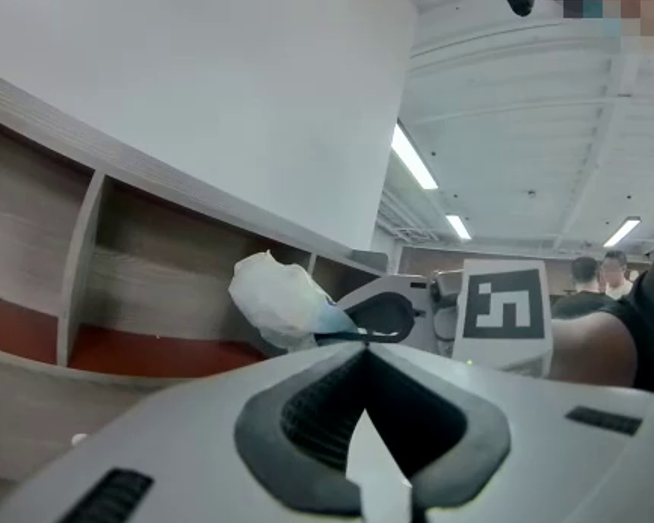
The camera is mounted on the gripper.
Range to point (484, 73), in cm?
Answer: 118.2
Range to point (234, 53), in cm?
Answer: 34.2
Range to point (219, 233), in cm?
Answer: 40.9
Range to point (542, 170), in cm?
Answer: 190.9
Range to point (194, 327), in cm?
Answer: 39.0
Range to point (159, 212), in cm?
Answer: 32.8
